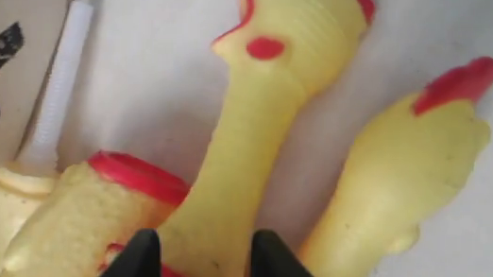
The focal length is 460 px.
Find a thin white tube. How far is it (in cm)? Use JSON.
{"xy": [38, 155], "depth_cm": 24.7}
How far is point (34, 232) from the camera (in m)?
0.191
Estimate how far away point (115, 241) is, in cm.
18.7
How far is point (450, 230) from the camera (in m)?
0.192
